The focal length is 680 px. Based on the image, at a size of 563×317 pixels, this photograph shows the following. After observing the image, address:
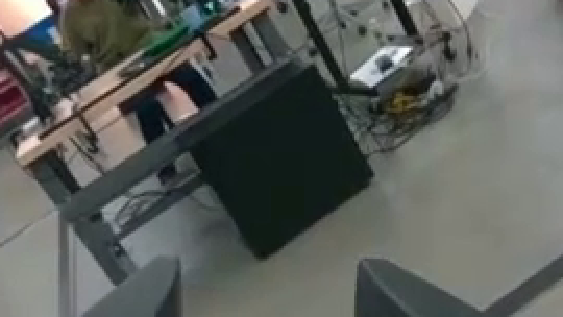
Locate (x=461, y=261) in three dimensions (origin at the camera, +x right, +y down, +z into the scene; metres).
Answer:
(0.557, 0.323, 2.177)

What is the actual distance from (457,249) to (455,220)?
172 millimetres

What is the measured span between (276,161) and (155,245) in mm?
1068

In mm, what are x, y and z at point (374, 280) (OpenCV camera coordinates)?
(13, 17, 99)

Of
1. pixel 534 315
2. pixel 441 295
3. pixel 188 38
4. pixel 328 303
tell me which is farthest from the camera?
pixel 188 38

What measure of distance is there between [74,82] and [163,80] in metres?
0.482

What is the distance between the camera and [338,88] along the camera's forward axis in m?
3.541

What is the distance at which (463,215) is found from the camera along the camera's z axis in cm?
238.8

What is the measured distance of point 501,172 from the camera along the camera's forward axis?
98.60 inches

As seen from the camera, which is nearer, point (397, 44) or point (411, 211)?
point (411, 211)

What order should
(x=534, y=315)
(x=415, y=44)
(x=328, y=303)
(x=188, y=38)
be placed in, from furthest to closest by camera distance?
(x=415, y=44) > (x=188, y=38) > (x=328, y=303) > (x=534, y=315)

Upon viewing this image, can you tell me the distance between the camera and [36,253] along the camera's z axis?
427.6cm

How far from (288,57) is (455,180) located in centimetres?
83.1

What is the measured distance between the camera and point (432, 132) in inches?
120.41

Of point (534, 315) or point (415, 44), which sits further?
point (415, 44)

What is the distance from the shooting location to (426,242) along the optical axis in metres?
2.353

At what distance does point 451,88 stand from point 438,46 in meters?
0.321

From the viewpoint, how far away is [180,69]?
124.89 inches

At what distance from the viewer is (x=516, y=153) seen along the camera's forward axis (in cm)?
256.7

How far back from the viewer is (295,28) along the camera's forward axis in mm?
3754

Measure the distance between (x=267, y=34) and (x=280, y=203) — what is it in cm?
82.9

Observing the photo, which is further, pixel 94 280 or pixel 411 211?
pixel 94 280

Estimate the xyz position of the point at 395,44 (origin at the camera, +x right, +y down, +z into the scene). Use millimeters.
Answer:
(596, -608, 3705)
